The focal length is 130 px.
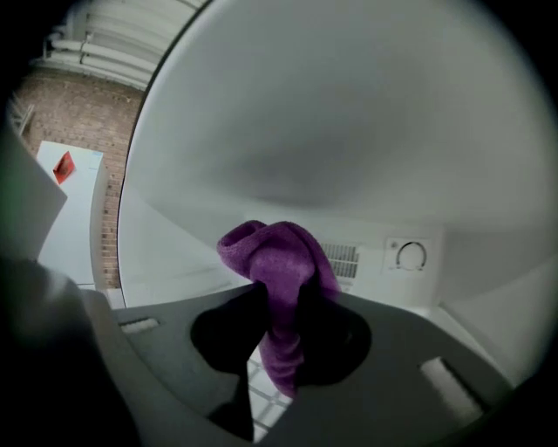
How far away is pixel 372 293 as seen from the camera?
144mm

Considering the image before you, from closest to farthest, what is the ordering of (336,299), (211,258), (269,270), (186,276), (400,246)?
(336,299), (269,270), (400,246), (186,276), (211,258)

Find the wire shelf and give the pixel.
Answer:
(263, 397)

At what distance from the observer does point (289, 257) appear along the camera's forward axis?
8.8 centimetres

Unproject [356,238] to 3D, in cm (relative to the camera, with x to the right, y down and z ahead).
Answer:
(9.8, 2.4, 16.0)

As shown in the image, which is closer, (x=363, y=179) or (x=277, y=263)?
(x=277, y=263)

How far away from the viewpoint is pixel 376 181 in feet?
0.426

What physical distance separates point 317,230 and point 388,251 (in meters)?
0.099

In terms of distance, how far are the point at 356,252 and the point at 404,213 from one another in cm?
8.1

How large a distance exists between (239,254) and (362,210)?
0.150m

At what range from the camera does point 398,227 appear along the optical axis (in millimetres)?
135

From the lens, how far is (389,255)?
0.455 feet

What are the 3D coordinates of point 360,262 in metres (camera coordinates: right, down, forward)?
(0.104, 0.055, 0.155)

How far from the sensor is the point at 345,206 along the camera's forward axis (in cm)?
15.7

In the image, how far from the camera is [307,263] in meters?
0.089

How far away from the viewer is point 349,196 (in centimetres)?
15.0

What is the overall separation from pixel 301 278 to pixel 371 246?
12.2 centimetres

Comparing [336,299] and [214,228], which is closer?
[336,299]

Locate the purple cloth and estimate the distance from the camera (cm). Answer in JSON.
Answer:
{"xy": [279, 257], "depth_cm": 8.9}
